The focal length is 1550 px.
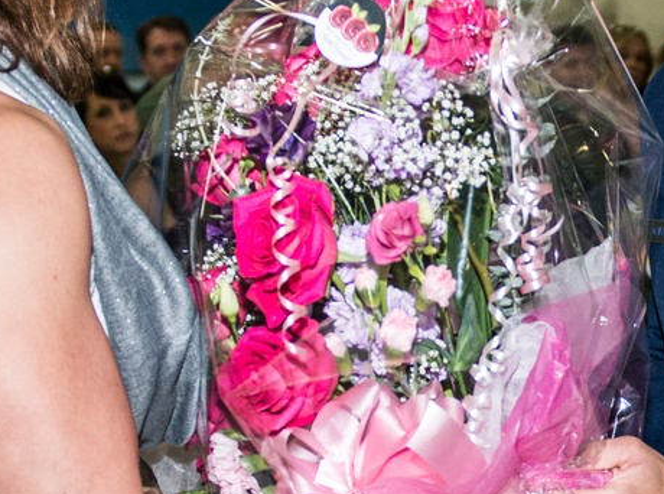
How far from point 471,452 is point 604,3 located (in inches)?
476

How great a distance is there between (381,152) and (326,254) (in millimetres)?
90

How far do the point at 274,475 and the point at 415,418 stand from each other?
144mm

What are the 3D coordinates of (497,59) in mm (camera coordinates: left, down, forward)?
(-133, -150, 1233)

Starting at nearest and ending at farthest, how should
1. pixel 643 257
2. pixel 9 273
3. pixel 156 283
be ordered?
pixel 9 273
pixel 156 283
pixel 643 257

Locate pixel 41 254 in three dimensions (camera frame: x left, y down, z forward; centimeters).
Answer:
(18, 0, 95)

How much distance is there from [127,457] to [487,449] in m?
0.31

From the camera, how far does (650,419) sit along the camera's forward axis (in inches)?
65.6

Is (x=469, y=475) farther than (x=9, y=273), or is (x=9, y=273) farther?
(x=469, y=475)

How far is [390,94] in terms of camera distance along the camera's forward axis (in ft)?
3.97

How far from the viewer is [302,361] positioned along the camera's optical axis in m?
1.19

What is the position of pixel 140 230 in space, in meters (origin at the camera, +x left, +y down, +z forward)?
(0.14, -0.01, 1.10)

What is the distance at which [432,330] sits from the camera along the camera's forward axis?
1.21 m

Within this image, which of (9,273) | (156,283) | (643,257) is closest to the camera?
(9,273)

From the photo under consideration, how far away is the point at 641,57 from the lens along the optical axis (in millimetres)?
6459

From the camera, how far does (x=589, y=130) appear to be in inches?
50.1

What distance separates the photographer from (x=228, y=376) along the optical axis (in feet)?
3.94

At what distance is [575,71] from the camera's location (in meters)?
1.29

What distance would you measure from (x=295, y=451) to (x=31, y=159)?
1.16 ft

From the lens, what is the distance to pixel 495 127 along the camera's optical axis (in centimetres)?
122

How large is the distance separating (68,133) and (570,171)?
1.39ft

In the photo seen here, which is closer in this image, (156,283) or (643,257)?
(156,283)
